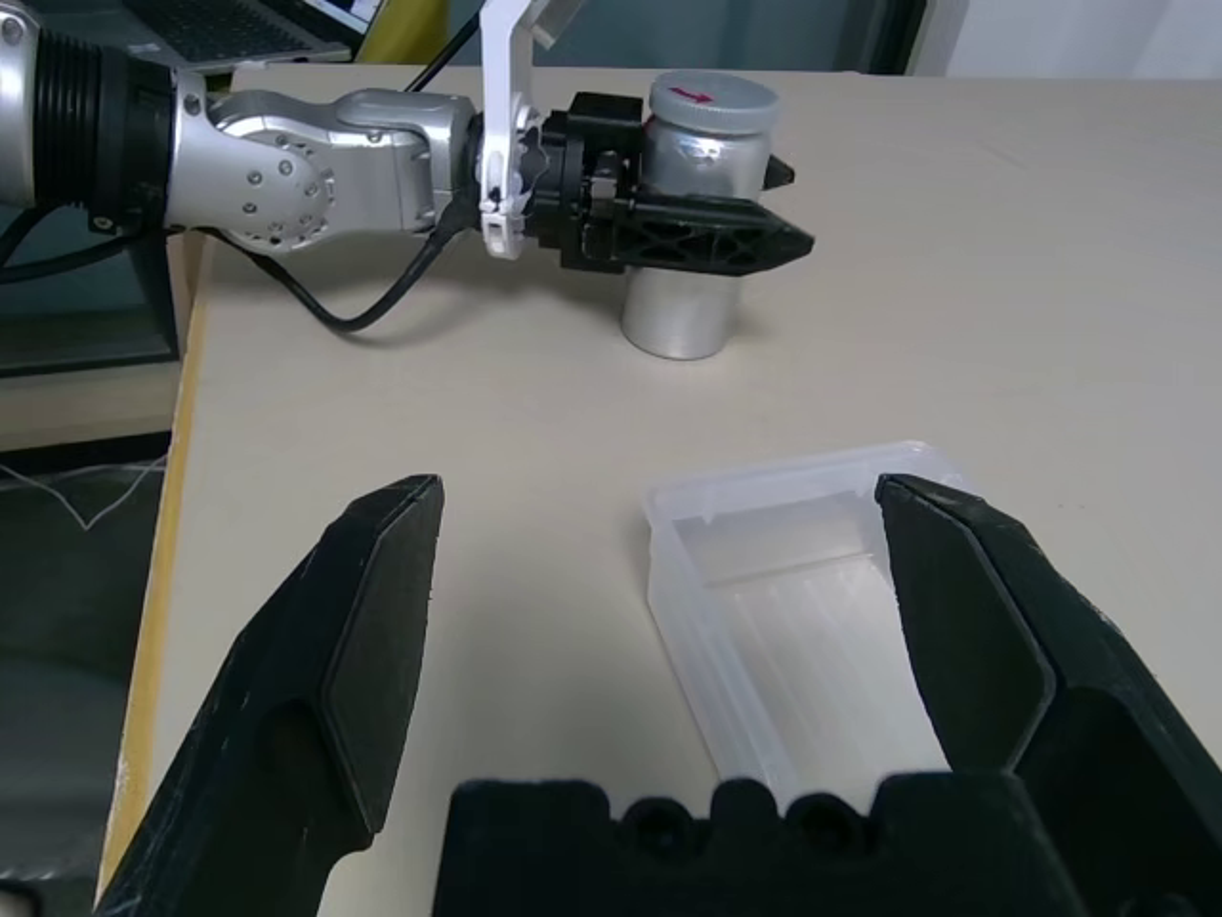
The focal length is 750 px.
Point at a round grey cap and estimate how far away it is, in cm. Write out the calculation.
Location: (697, 100)
Edge pixels: (652, 98), (777, 107)
Span in the image = √((777 - 652)² + (107 - 98)²) = 125 px
Real span ≈ 4.7 cm
Distance = focal length × real span / span in the image = 750 × 4.7 / 125 = 28.2 cm
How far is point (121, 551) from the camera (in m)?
1.196
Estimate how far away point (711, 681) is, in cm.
19.7
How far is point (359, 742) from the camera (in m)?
0.079
